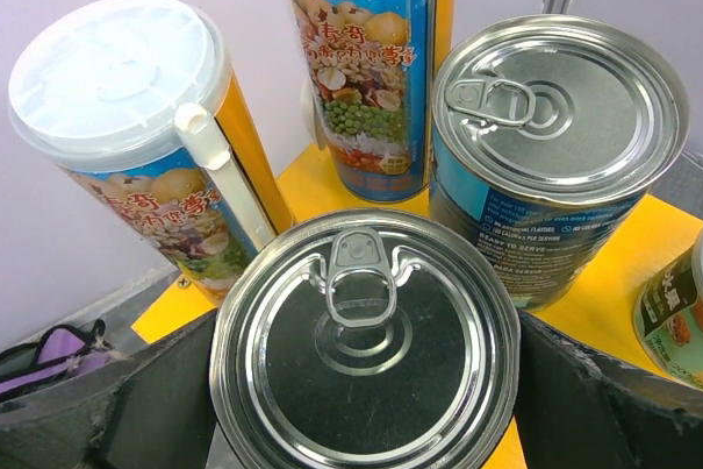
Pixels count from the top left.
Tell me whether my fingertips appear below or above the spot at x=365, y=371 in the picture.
Above
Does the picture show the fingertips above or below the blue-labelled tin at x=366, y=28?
Below
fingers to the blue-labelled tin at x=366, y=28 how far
Approximately 10.4 centimeters
